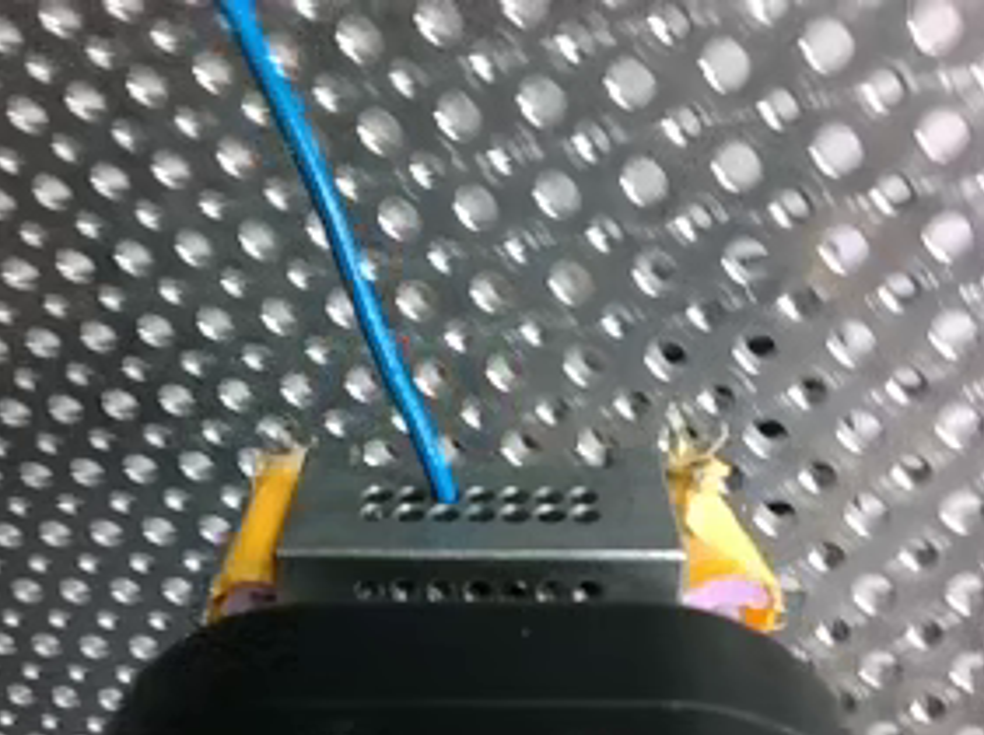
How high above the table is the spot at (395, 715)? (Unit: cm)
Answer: 17.5 cm
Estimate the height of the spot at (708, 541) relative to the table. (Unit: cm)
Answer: 12.5 cm
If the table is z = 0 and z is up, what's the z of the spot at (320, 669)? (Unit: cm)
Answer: 17.3 cm
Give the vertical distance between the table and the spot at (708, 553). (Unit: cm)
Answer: 12.7 cm
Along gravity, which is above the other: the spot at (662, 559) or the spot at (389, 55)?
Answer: the spot at (662, 559)
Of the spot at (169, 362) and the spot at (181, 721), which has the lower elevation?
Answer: the spot at (169, 362)
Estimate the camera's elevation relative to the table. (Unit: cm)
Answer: 23.4 cm
